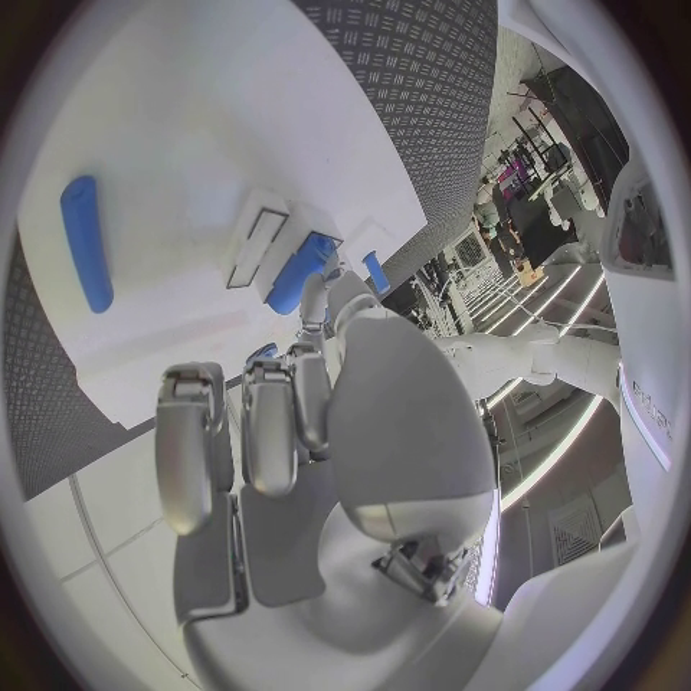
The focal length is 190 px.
Tell me: the spot at pixel (213, 264) or the spot at pixel (494, 218), which is nearer the camera? Answer in JSON.
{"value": "spot at pixel (213, 264)"}
Depth reading at the spot at pixel (340, 137) (inches)? Answer in JSON.
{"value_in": 3.4}
the depth at the spot at pixel (193, 303) (inches)? Answer in JSON.
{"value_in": 4.8}
the spot at pixel (295, 151) vs the spot at pixel (497, 196), which is further away
Answer in JSON.
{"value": "spot at pixel (497, 196)"}
